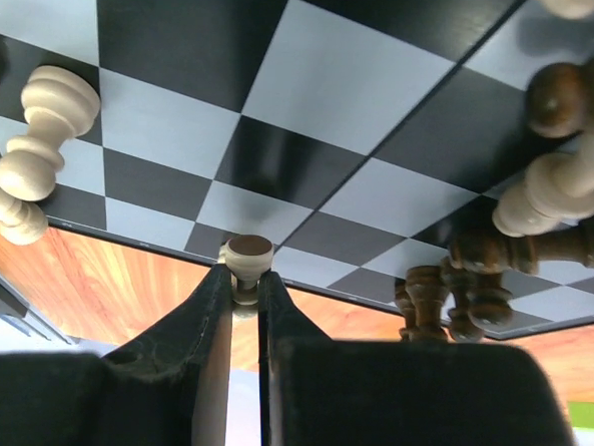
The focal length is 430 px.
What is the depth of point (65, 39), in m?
0.085
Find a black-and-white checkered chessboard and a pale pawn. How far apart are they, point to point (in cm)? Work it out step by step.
Black-and-white checkered chessboard: at (310, 122), depth ≈ 9.6 cm
Pale pawn: at (59, 97), depth ≈ 9.0 cm
Difference across the image ≈ 5.4 cm
Depth difference = 9.6 - 9.0 = 0.6 cm
Distance = sqrt(difference across the image^2 + depth difference^2) = sqrt(5.4^2 + 0.6^2) = 5.4 cm
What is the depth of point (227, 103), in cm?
9.4
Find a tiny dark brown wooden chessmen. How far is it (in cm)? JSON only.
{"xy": [587, 94], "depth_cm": 6.3}
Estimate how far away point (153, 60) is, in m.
0.086
